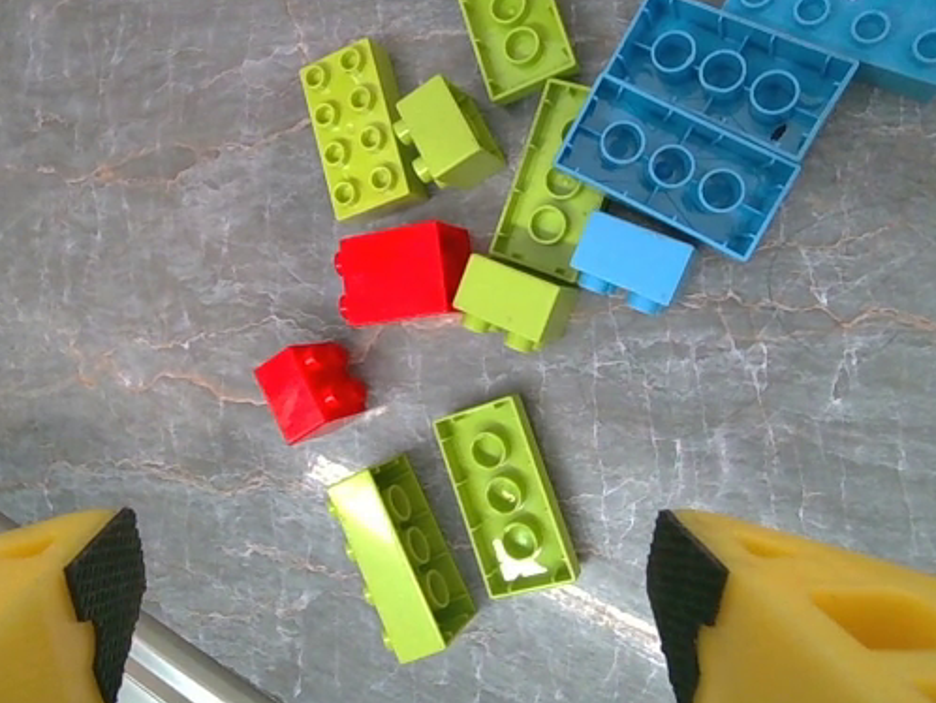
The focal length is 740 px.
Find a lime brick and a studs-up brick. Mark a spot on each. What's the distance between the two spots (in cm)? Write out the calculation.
Lime brick: at (418, 593), depth: about 24.4 cm
Studs-up brick: at (352, 93), depth: about 27.7 cm
Gap across the image: about 17.6 cm
Depth gap = 27.7 - 24.4 = 3.3 cm
Straight-line distance = sqrt(gap across the image^2 + depth gap^2) = sqrt(17.6^2 + 3.3^2) = 17.9 cm
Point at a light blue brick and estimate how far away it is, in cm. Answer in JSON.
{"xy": [899, 10], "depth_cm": 20.3}
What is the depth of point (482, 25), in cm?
27.0
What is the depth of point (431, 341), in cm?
28.0
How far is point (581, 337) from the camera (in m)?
0.256
